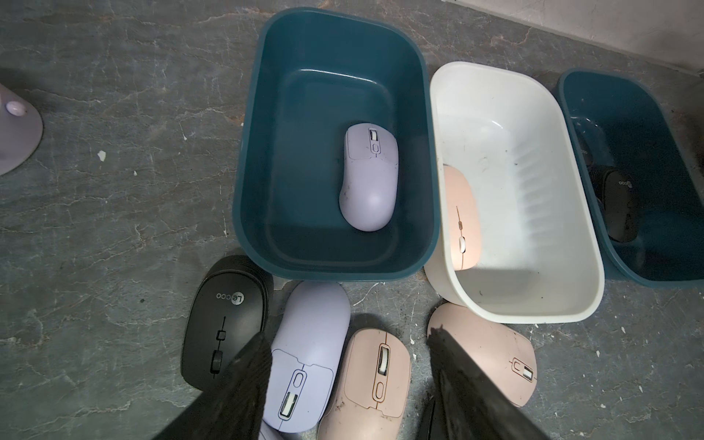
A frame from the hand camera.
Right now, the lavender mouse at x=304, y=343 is 11.4 cm from the gripper tips.
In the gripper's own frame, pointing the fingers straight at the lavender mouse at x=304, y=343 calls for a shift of 3.7 cm to the left and 8.6 cm down.
